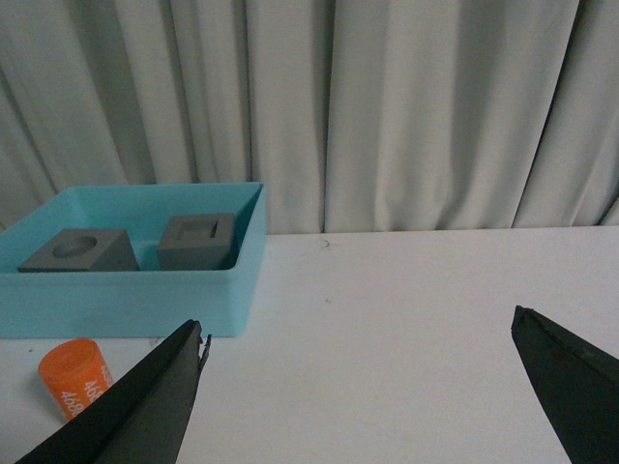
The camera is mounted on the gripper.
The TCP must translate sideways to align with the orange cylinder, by 8.4 inches left.
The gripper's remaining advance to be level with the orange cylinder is 6.0 inches.
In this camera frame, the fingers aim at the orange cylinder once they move down.
